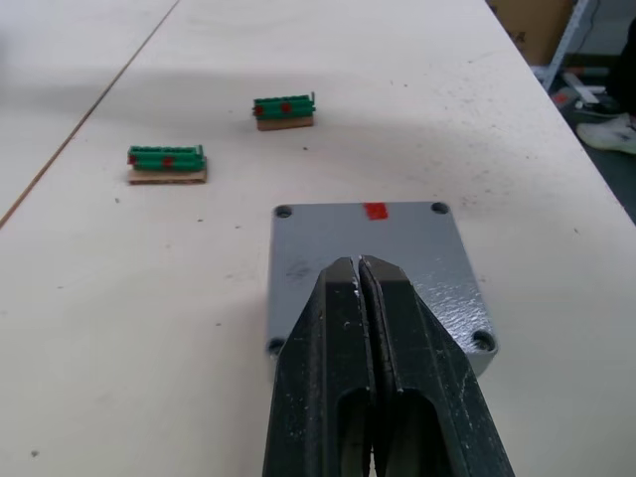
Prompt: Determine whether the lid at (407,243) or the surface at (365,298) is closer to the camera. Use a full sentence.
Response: Weighing the lid at (407,243) against the surface at (365,298) for camera distance, the nearer is the surface at (365,298).

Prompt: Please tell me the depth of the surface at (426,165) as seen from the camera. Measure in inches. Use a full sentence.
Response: The surface at (426,165) is at a depth of 11.0 in.

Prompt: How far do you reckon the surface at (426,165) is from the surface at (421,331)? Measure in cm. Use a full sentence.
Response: The actual distance between the surface at (426,165) and the surface at (421,331) is close to 23.3 cm.

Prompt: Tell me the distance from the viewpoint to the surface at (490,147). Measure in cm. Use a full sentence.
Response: The distance from the camera to the surface at (490,147) is 29.8 cm.

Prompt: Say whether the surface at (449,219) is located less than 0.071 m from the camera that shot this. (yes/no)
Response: no

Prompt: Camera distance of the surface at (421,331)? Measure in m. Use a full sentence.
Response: The estimated depth of the surface at (421,331) from the camera is 0.066 m.

